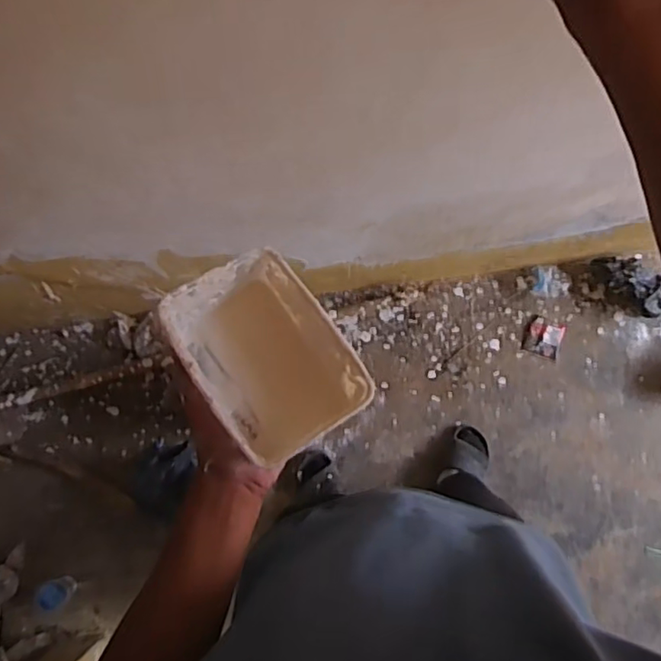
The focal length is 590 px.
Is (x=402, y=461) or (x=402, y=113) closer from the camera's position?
(x=402, y=113)

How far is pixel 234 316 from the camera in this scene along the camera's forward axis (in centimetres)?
54.8

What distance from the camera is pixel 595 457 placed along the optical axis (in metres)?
1.413

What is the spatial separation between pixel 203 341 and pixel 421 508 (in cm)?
25.5

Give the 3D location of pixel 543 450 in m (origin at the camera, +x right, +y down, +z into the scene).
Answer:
(0.505, 0.283, 1.407)

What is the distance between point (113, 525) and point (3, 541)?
235 mm

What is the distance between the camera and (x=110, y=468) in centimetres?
137.7

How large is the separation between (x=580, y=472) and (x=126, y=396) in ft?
3.565

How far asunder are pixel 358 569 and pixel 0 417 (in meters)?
1.193

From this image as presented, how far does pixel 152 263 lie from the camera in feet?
3.441

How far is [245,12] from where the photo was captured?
46.7 cm

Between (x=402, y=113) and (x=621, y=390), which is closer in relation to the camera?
(x=402, y=113)

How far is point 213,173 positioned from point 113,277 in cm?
44.0

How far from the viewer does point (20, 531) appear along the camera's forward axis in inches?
52.24

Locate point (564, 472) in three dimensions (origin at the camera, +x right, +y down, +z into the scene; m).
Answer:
(0.552, 0.335, 1.402)

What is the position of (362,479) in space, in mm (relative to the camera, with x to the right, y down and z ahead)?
(75, 348, 1381)

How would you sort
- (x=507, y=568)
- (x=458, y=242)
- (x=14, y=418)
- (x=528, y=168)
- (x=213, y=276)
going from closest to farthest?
(x=507, y=568) < (x=213, y=276) < (x=528, y=168) < (x=458, y=242) < (x=14, y=418)

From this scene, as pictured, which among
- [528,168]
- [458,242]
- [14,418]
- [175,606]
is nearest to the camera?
[175,606]

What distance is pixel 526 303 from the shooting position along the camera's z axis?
145.8 centimetres

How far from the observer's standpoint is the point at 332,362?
519 mm

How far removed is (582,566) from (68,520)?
1.188 metres

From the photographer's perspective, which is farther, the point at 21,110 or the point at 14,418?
the point at 14,418

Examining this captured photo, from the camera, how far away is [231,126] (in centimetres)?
63.1
